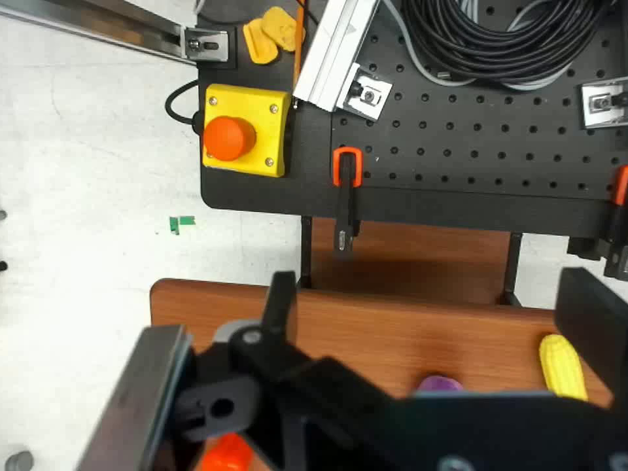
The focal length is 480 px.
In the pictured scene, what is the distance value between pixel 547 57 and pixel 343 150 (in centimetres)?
19.0

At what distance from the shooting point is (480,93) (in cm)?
41.9

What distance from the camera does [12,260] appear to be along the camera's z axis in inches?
52.68

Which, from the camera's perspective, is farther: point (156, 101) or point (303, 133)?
point (156, 101)

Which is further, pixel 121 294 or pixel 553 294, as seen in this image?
pixel 121 294

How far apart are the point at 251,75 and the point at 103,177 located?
2.987ft

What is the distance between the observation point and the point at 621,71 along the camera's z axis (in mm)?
391

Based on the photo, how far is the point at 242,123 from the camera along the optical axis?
43.8 centimetres

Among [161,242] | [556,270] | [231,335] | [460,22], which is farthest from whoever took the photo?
[161,242]

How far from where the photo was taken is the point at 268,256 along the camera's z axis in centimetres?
121.0

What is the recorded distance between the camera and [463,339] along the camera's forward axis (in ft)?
1.519

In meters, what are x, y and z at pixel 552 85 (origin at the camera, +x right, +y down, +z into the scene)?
(0.207, -0.130, 0.405)

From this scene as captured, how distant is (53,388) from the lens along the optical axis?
1428 mm

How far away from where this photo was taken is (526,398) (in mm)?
95

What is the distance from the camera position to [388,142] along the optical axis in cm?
44.6

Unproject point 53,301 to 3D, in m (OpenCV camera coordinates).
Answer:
(-0.703, 0.178, 1.350)

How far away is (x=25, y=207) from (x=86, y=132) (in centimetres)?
26.8

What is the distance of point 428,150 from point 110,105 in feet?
3.243

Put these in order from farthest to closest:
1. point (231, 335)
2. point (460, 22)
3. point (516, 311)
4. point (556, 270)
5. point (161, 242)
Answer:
point (161, 242) > point (556, 270) > point (516, 311) > point (460, 22) > point (231, 335)

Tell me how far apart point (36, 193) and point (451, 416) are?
4.622ft

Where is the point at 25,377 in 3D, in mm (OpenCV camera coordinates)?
(-823, 409, 1434)

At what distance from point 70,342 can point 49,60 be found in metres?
0.739

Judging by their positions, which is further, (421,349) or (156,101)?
(156,101)
